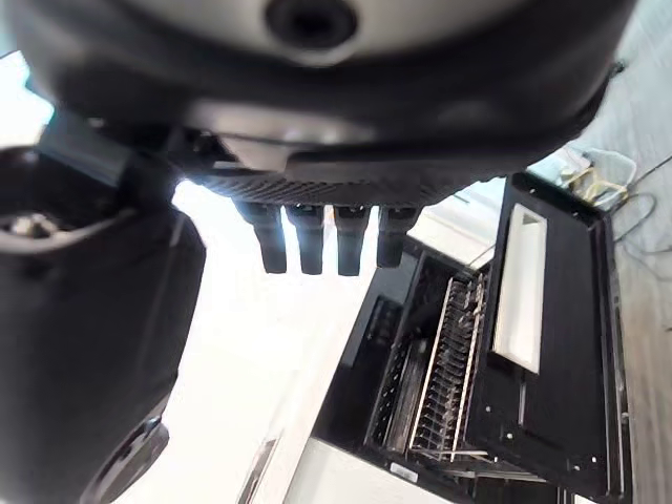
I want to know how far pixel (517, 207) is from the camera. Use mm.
around 614 millimetres

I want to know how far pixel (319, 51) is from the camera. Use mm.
around 42 millimetres

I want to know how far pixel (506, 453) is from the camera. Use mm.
around 423 millimetres

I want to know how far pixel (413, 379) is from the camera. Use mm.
around 801 millimetres

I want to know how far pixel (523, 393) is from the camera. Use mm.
around 465 millimetres

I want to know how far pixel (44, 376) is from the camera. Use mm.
around 50 millimetres

